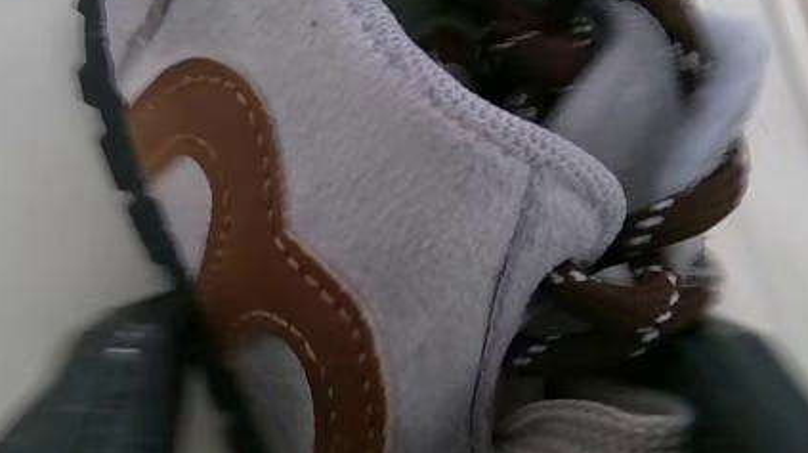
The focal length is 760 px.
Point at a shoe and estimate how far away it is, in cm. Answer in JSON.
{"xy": [425, 136], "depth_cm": 7.6}
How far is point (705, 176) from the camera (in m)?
0.086
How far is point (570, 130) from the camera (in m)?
0.085
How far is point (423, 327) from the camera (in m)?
0.079
